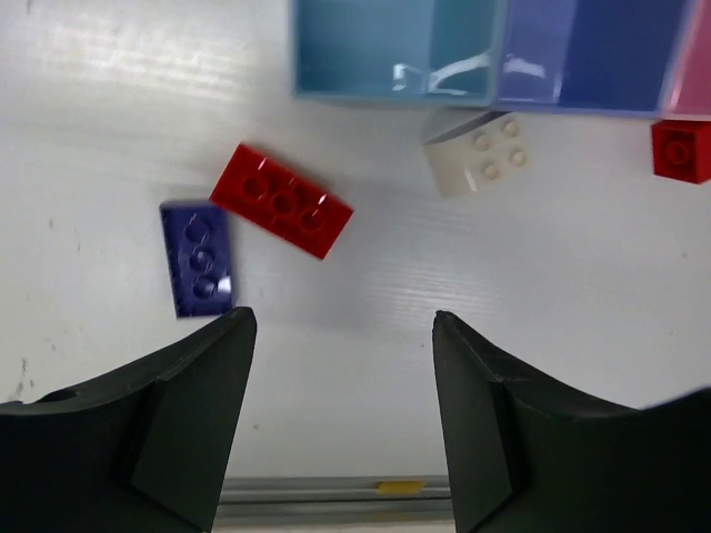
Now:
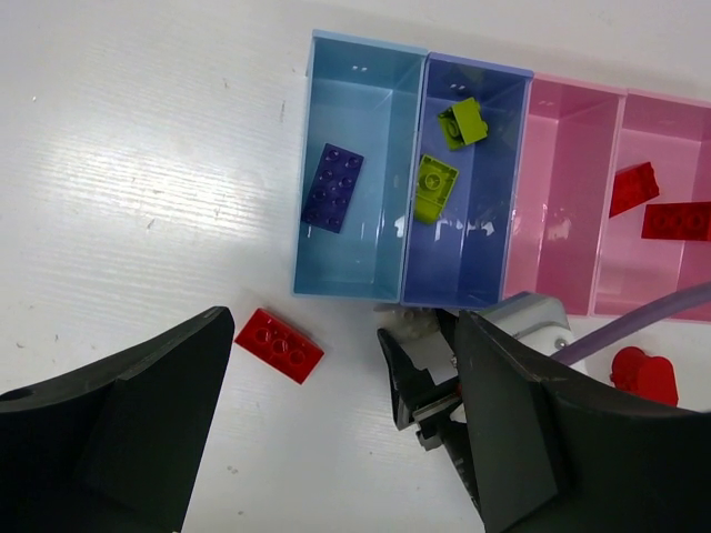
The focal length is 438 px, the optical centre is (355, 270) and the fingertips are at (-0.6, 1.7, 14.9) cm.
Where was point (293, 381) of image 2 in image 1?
[311, 255]
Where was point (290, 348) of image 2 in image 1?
[300, 205]
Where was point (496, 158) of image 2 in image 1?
out of view
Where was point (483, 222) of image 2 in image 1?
out of view
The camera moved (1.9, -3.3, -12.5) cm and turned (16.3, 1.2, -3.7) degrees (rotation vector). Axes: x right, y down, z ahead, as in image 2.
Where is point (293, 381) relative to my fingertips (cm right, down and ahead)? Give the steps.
In image 1: (311, 255)
Lens distortion: small
Without the rotation = (311, 255) rotated by (-16.3, -1.2, 3.7) degrees = (297, 379)
Shift in x = 297 - 293 = 4 px, too small to triangulate
Estimated depth ≈ 36.3 cm
Right of the camera = (x - centre x) × depth / focal length = (293 - 355) × 36.3 / 438 = -5.1 cm
Down from the camera = (y - centre y) × depth / focal length = (381 - 270) × 36.3 / 438 = 9.2 cm
From the fingertips = (right, down, depth) - fingertips = (-5.1, 9.2, 36.3) - (-0.6, 1.7, 14.9) = (-4.5, 7.5, 21.4) cm
Between the fingers? no
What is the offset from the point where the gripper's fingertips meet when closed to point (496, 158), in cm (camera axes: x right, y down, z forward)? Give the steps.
In image 1: out of view, so can't triangulate
Estimated depth ≈ 32.8 cm
Right of the camera = (x - centre x) × depth / focal length = (496 - 355) × 32.8 / 438 = 10.6 cm
Down from the camera = (y - centre y) × depth / focal length = (158 - 270) × 32.8 / 438 = -8.4 cm
From the fingertips = (right, down, depth) - fingertips = (10.6, -8.4, 32.8) - (-0.6, 1.7, 14.9) = (11.2, -10.1, 17.9) cm
Between the fingers? no
